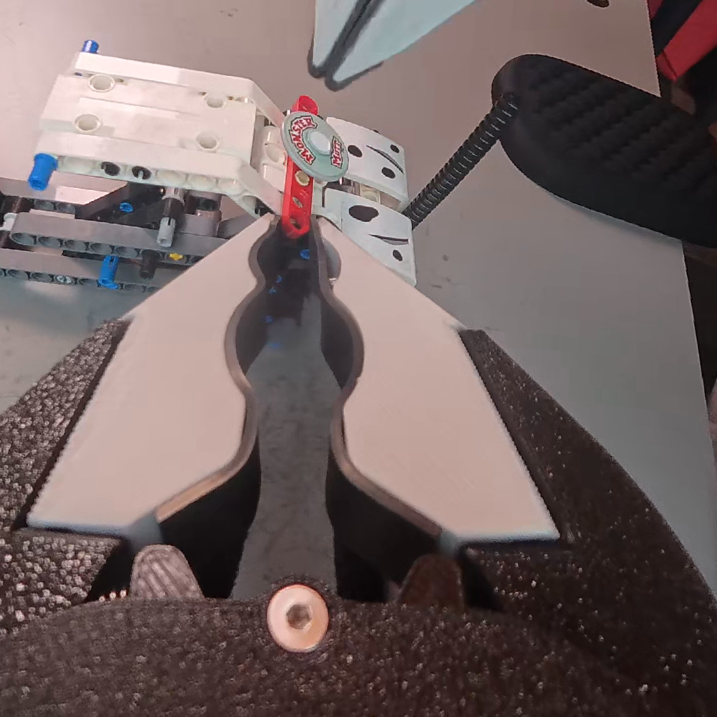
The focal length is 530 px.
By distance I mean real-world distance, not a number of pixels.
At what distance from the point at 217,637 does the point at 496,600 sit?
30 millimetres

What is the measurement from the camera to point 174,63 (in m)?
0.25

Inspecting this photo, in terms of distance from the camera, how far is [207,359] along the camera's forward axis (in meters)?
0.09

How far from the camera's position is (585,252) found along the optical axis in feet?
1.03

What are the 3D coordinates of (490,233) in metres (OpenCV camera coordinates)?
(0.070, -0.071, 0.290)

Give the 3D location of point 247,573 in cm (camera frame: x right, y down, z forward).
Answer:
(-3.7, 6.7, 17.9)

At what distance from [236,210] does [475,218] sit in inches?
5.29

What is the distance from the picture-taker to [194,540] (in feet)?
0.23

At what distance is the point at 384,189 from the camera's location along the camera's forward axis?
0.555 ft

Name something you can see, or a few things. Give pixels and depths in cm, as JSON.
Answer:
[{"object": "partly built lego truck", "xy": [144, 139], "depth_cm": 12.7}, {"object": "round grey disc", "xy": [312, 153], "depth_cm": 14.3}]

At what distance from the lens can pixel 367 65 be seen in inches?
5.04

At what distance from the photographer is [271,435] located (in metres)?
0.20

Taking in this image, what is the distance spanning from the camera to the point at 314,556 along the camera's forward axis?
0.19 meters
